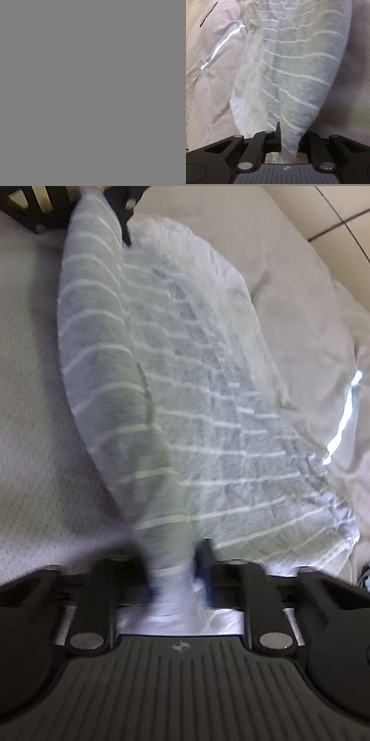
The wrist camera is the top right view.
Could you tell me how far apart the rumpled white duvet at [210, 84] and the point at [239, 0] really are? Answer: ~35.1 centimetres
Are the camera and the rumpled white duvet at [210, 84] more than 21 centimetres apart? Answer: yes
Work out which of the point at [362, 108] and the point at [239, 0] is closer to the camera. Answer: Closer: the point at [362, 108]
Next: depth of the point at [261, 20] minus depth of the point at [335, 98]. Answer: 9.6 centimetres behind.
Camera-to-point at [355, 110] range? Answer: Roughly 10.1 centimetres from the viewpoint.
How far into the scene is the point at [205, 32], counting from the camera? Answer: It's 56.1 centimetres away.
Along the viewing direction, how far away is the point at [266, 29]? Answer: I'd estimate 20.2 centimetres.
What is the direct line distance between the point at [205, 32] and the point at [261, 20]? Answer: Around 50.1 centimetres.
